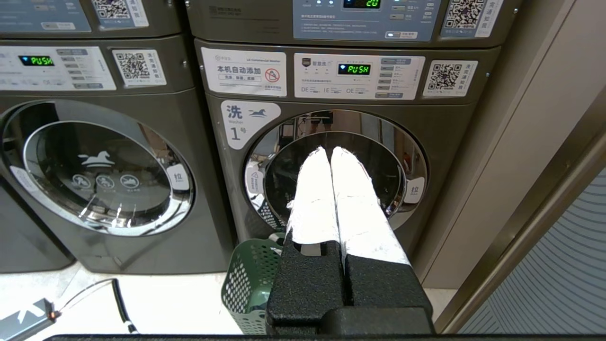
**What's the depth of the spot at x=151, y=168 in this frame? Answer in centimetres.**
92.0 centimetres

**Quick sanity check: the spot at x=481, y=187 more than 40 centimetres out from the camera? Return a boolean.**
True

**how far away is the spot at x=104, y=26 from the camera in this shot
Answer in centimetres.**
63.7 centimetres

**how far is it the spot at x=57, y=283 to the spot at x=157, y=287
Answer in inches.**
16.6 inches

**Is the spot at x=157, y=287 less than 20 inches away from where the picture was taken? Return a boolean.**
False

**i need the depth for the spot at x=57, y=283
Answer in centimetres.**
127.5 centimetres

